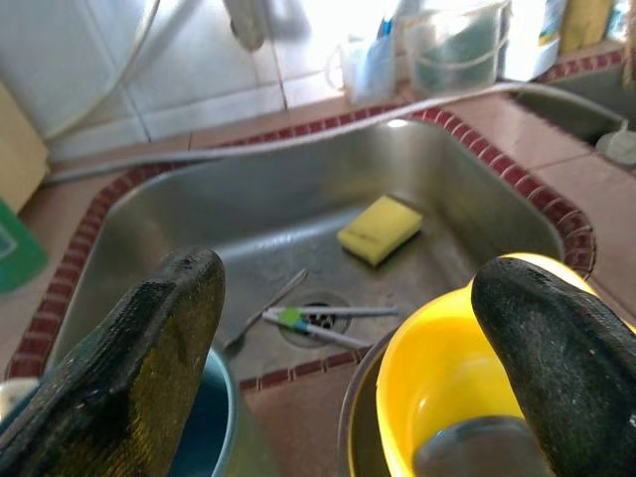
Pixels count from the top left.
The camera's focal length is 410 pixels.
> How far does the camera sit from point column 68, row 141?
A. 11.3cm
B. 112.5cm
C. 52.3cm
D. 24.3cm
C
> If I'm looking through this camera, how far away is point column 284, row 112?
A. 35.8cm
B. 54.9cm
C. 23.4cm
B
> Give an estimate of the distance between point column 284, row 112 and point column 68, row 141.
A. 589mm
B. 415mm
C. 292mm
C
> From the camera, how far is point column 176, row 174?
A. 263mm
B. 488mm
B
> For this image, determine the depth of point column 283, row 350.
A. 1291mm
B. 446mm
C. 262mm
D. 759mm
B
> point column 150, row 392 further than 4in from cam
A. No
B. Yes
A
